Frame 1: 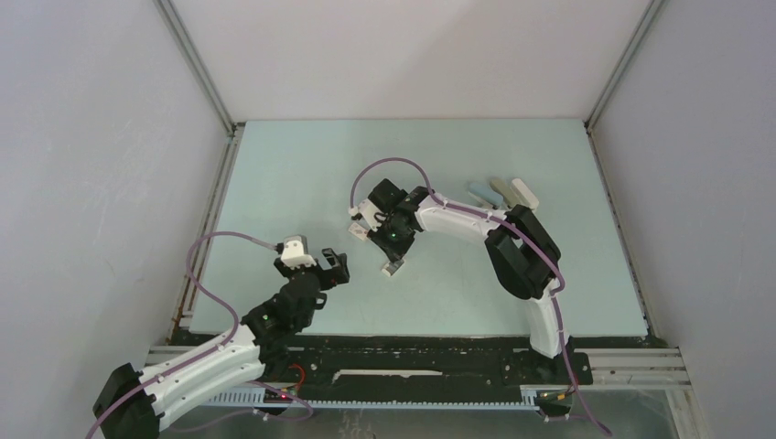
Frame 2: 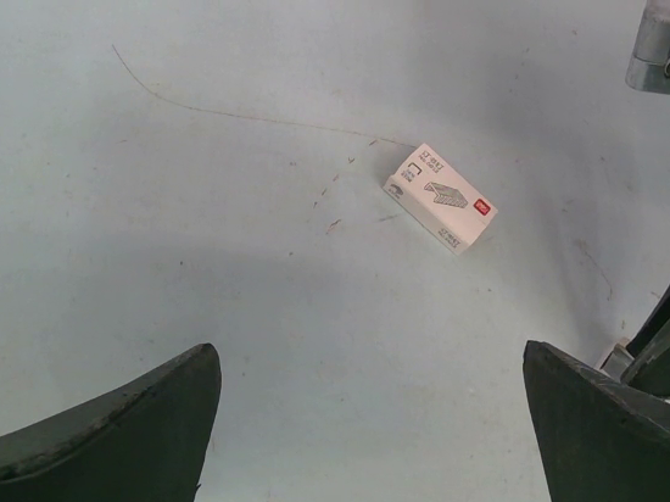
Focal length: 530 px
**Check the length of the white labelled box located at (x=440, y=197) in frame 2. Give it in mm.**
53

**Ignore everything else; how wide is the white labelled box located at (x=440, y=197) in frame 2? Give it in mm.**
33

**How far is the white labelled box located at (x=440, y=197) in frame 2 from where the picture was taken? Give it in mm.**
268

